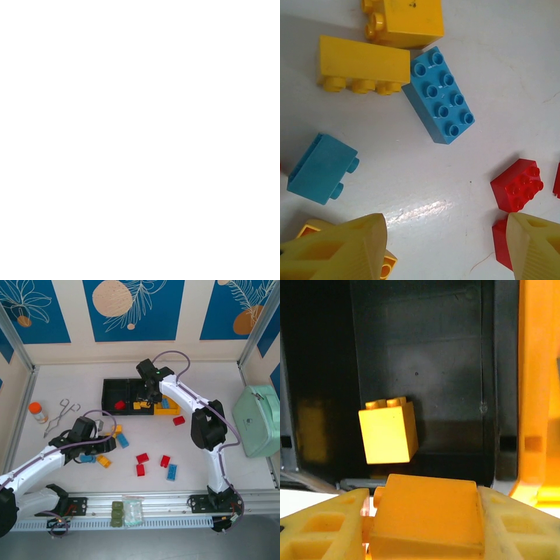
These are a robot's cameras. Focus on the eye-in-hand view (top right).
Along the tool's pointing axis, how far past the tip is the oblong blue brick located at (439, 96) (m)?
About 0.090 m
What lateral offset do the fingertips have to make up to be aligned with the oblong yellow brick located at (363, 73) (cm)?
4.4 cm to the left
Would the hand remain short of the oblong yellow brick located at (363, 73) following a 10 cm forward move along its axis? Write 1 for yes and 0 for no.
0
